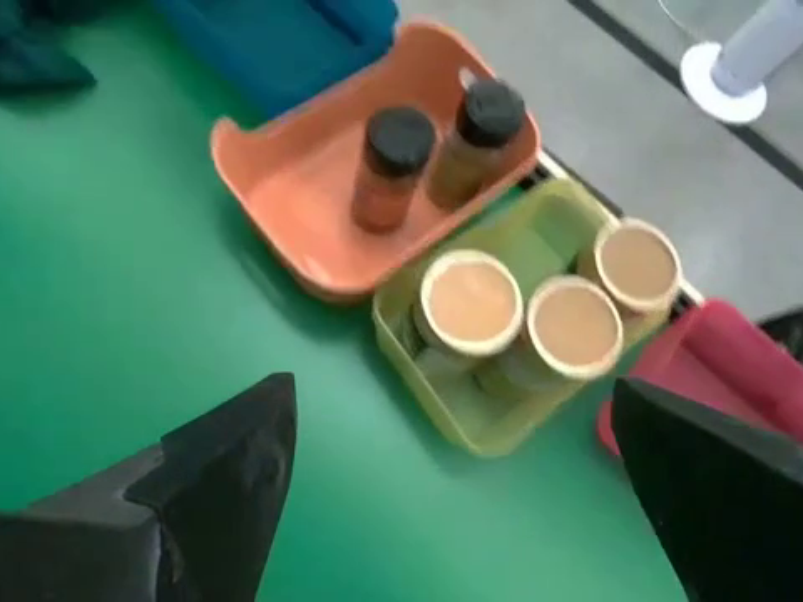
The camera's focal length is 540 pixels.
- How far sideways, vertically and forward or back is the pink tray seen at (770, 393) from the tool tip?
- To get to the pink tray seen at (770, 393): 10.7 inches right, 6.3 inches down and 10.8 inches forward.
